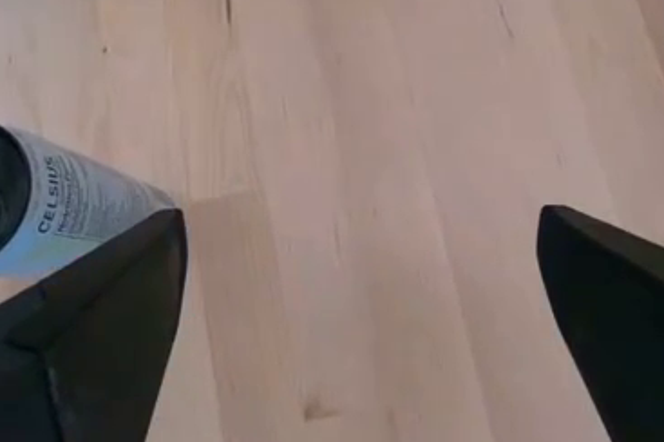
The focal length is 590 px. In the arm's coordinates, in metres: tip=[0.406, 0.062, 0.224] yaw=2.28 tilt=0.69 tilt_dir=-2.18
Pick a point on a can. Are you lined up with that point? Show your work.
Can: pixel (8, 203)
Where the gripper would land if lowered vertically: (407, 305)
Error right in the picture ≈ -0.130 m
Error up in the picture ≈ 0.026 m
Picture right, in the arm's axes = (cos(yaw), sin(yaw)) = (cos(2.28), sin(2.28)) = (-0.651, 0.759)
Picture up, in the arm's axes = (-sin(yaw), cos(yaw)) = (-0.759, -0.651)
Move = error right × picture right + error up × picture up = -0.130 × (-0.651, 0.759) + 0.026 × (-0.759, -0.651) = (0.065, -0.116) m
Goal = tip + move = (0.406, 0.062) + (0.065, -0.116) = (0.471, -0.054) m
Distance to move = √(0.065² + (-0.116)²) = 0.133 m
Lined up (within 0.02 m)? 0.133 ≥ 0.02, so no
